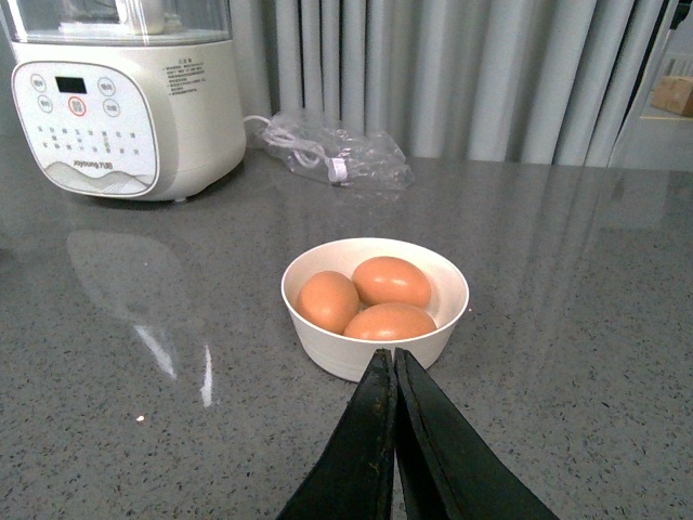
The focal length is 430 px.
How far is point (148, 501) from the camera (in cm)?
19.6
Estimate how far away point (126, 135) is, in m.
0.42
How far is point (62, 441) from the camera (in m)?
0.22
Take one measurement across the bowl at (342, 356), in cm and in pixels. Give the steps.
True size ≈ 11.1 cm
Edge pixels: (293, 322), (467, 287)
Size in pixels = √((467 − 293)² + (322 − 287)²) = 177 px
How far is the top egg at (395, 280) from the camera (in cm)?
30.0
